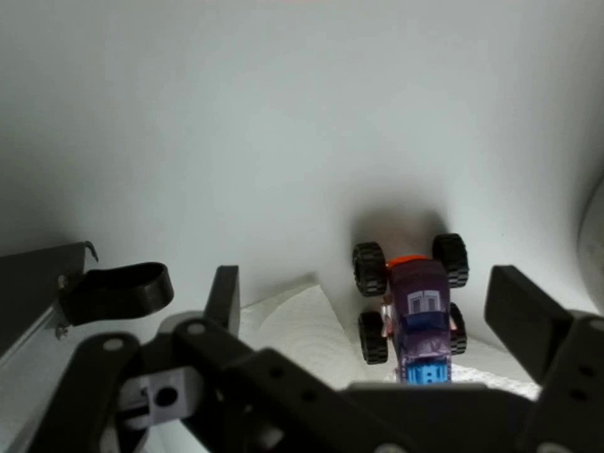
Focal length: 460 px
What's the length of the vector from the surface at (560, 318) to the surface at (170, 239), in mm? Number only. 180
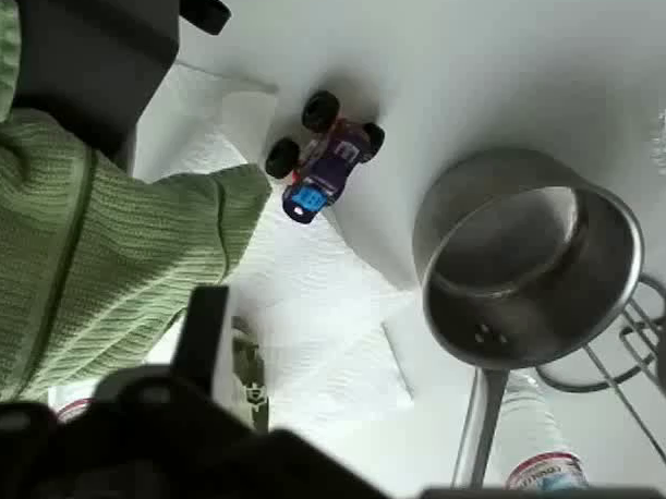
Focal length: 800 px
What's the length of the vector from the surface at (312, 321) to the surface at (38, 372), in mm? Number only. 345
